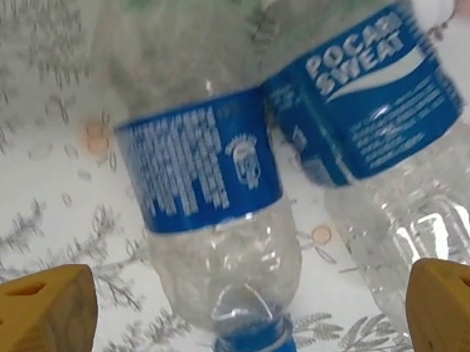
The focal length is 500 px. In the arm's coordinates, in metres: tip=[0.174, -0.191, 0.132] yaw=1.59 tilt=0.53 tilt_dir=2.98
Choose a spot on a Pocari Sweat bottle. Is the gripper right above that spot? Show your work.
Pocari Sweat bottle: pixel (379, 116)
Where the gripper would land: (230, 224)
Gap right in the picture ≈ 0.048 m
Gap up in the picture ≈ 0.034 m
Picture right, in the arm's axes = (cos(yaw), sin(yaw)) = (cos(1.59), sin(1.59)) = (-0.019, 1.000)
Picture up, in the arm's axes = (-sin(yaw), cos(yaw)) = (-1.000, -0.019)
Move = gap right × picture right + gap up × picture up = 0.048 × (-0.019, 1.000) + 0.034 × (-1.000, -0.019) = (-0.035, 0.047) m
Target = tip + move = (0.174, -0.191) + (-0.035, 0.047) = (0.139, -0.144) m
Length of the move = √((-0.035)² + 0.047²) = 0.059 m
Lined up (within 0.02 m)? 0.059 ≥ 0.02, so no
